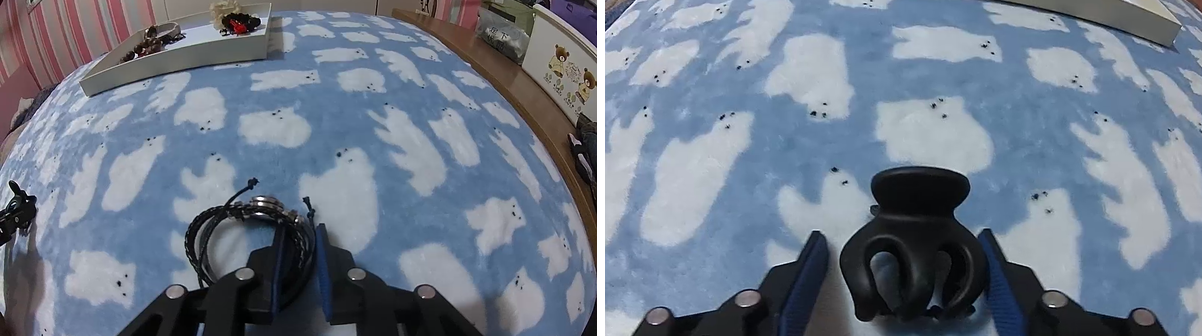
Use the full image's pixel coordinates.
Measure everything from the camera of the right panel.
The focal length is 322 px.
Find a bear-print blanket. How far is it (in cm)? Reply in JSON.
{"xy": [817, 71], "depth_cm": 18.5}
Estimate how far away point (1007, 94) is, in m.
0.181
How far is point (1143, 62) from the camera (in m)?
0.227
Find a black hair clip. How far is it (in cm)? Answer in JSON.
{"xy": [913, 250], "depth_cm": 9.4}
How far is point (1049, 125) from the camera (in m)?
0.169
